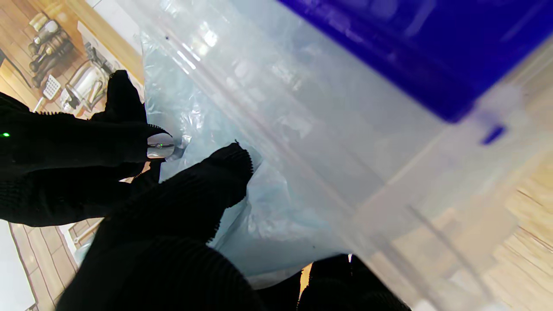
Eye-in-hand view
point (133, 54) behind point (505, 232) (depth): 13.8 inches.
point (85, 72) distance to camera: 19.3 inches.
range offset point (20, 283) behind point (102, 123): 11.5 inches.
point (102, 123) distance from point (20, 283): 20.5 inches.
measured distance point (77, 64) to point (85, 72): 1.1 inches.
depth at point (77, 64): 19.4 inches.
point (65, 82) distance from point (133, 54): 6.2 inches.
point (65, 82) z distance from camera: 19.4 inches.
